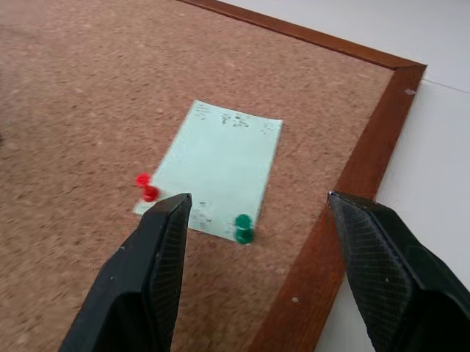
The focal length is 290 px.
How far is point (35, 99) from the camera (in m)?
0.163
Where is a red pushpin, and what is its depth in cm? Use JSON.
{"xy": [147, 188], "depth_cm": 12.2}
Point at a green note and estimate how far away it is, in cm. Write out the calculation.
Position in the image: (214, 171)
Edge pixels: (164, 157), (266, 183)
Span in the image = √((266 - 164)² + (183 - 157)²) = 105 px
Real span ≈ 5.1 cm
Depth = focal length × real span / span in the image = 290 × 5.1 / 105 = 14.1 cm
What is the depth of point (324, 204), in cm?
12.8
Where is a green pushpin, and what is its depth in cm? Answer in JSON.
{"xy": [243, 227], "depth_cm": 11.3}
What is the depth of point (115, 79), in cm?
17.8
